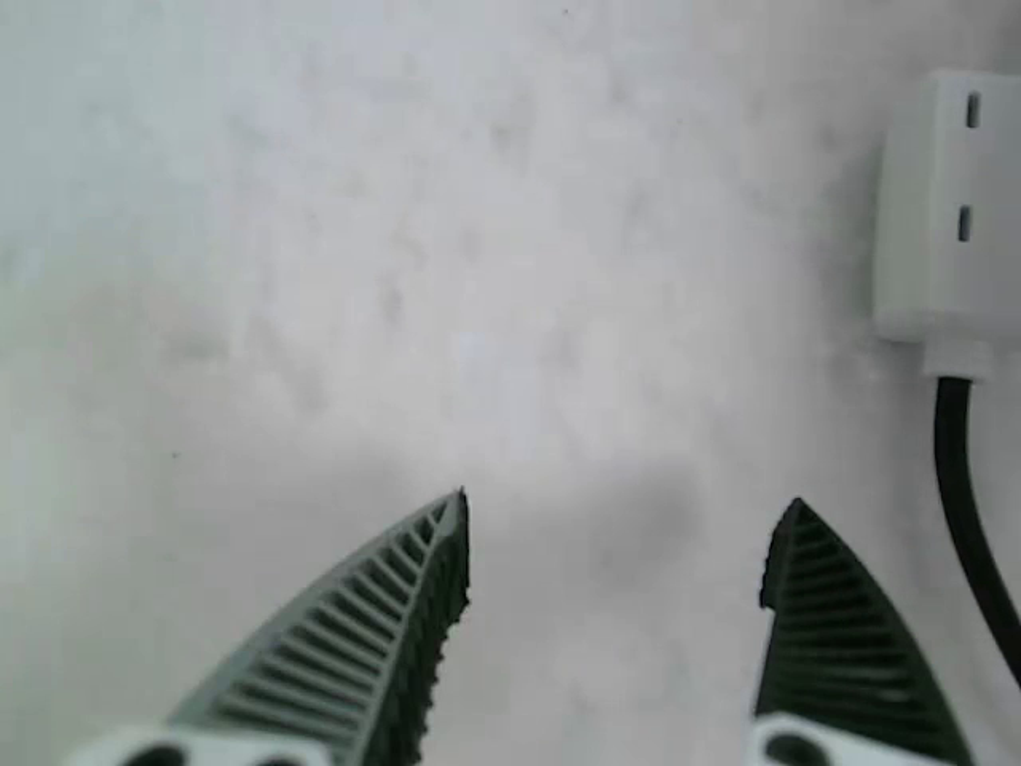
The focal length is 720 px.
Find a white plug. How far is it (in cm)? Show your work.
Position in the image: (948, 222)
Endpoints: (947, 72), (947, 374)
Size in pixels = 374 - 72 = 302 px
Physical size ≈ 5.4 cm
Depth = focal length × physical size / size in pixels = 720 × 5.4 / 302 = 12.9 cm
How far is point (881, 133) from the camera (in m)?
0.136
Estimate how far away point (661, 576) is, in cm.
13.0
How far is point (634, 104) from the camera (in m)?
0.141
